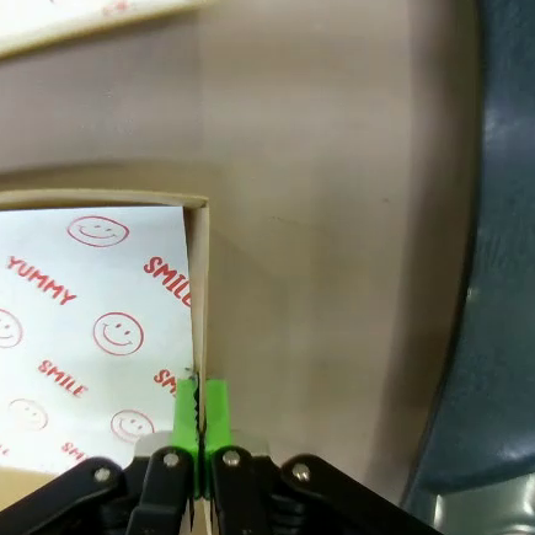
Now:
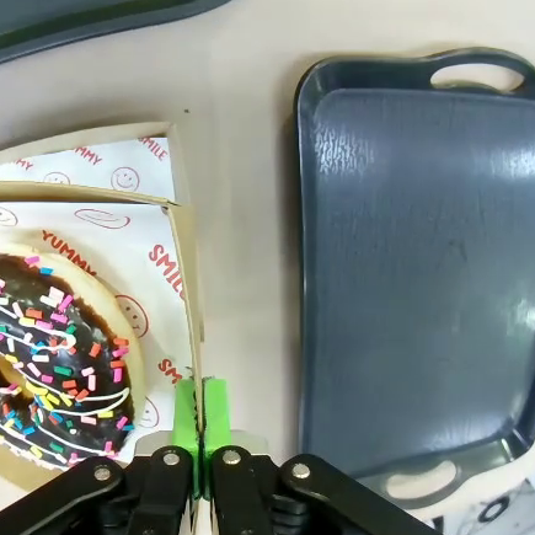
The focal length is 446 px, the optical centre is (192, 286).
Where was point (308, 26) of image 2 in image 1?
out of view
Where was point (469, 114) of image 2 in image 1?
out of view
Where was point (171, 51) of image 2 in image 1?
out of view
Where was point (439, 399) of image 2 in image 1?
out of view
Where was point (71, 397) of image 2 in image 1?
out of view
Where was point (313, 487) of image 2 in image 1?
on the gripper
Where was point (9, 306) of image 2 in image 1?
out of view
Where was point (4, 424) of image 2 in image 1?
out of view
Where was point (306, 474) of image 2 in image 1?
on the gripper
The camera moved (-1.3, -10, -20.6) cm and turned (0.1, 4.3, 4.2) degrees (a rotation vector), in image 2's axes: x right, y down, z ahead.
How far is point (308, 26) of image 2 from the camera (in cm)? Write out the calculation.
In image 1: out of view, so can't triangulate
Depth ≈ 23.9 cm
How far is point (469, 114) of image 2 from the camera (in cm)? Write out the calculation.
In image 1: out of view, so can't triangulate
Depth ≈ 25.9 cm
